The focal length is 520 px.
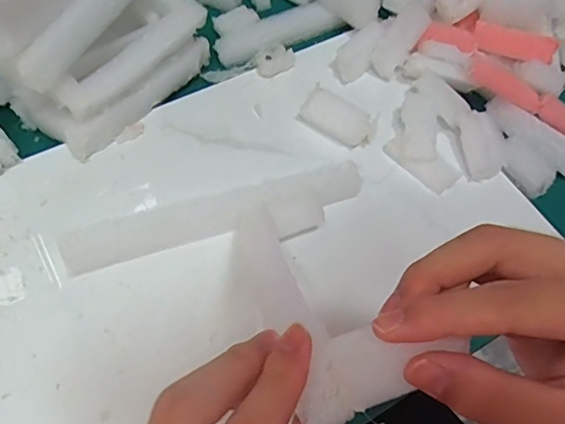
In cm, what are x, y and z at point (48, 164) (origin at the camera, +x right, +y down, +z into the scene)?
(-19.8, -4.0, 43.4)

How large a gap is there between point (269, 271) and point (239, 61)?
22.9 cm

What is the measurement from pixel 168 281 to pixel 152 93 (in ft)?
0.573

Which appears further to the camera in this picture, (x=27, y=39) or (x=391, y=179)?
(x=391, y=179)

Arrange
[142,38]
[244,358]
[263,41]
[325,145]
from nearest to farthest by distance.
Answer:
[244,358], [142,38], [325,145], [263,41]

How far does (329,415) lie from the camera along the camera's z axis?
18.4 centimetres

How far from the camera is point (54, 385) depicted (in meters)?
0.355

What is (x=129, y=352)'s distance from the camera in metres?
0.368

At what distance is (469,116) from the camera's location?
0.459 m

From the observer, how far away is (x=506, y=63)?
0.508 meters

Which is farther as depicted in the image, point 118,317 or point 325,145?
point 325,145

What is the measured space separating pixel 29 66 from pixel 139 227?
0.468 feet

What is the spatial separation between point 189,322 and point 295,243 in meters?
0.103

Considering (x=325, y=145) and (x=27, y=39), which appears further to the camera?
(x=325, y=145)

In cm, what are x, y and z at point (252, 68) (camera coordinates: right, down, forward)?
(-2.9, -13.9, 50.3)

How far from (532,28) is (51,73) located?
431 millimetres

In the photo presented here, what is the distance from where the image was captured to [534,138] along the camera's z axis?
1.533ft

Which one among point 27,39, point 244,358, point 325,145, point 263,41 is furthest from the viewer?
point 263,41

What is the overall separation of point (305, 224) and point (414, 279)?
21.6cm

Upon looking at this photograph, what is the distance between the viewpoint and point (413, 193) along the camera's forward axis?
0.453m

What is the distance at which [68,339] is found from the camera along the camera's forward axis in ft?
1.218

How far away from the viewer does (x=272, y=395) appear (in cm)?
16.6

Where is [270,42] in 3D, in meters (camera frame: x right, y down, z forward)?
(-0.012, -0.167, 0.514)
